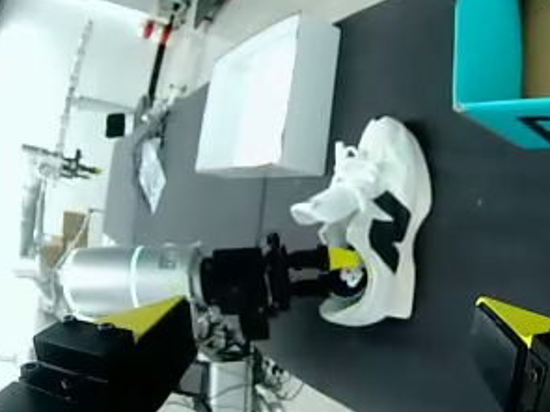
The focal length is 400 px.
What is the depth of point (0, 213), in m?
3.27
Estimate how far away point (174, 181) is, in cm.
134.6
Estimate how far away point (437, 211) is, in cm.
51.7
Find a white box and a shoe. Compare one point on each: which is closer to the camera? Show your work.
White box: pixel (267, 112), depth ≈ 88.9 cm
Shoe: pixel (375, 206), depth ≈ 50.2 cm
Compare the depths: 50.2 < 88.9
Closer: shoe
